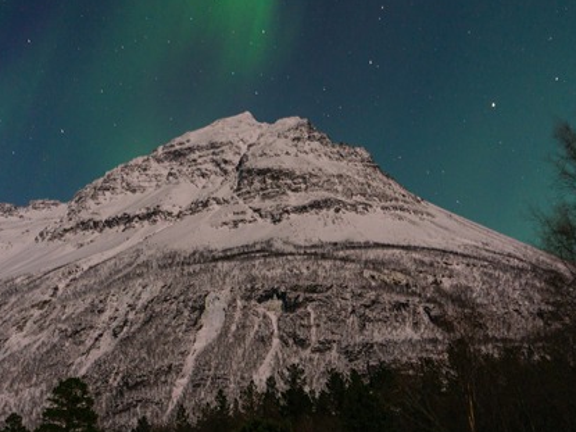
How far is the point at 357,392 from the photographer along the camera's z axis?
130ft

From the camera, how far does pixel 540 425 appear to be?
35508mm

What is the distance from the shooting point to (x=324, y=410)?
63328 millimetres

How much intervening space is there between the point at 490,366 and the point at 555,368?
44.3 feet

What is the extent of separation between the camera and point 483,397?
1286 inches

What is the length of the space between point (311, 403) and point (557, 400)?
40.9 meters

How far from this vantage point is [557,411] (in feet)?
110

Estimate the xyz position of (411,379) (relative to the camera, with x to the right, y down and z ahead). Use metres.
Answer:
(4.69, 6.25, 20.03)

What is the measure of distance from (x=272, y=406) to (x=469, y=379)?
53.8 metres

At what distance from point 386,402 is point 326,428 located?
2004 cm

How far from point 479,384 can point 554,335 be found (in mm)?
2846

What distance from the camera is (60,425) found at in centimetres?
3762

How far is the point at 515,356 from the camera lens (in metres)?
35.4

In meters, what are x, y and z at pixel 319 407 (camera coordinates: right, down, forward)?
(3.85, 23.49, 64.10)

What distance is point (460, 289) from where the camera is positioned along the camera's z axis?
16.0 metres

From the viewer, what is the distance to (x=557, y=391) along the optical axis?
1181 inches

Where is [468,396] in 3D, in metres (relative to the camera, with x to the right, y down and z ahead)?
(4.52, 4.54, 13.24)

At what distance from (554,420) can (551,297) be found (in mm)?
24920
